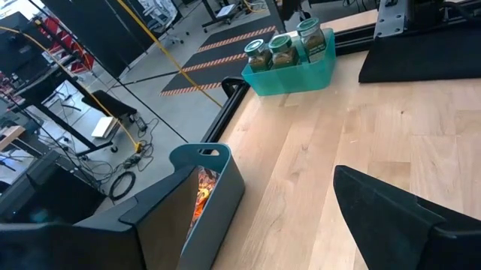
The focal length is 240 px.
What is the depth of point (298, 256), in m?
0.295
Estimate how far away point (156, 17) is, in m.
5.179
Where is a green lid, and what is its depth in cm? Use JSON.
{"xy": [281, 42], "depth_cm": 47.7}
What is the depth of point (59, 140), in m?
3.241
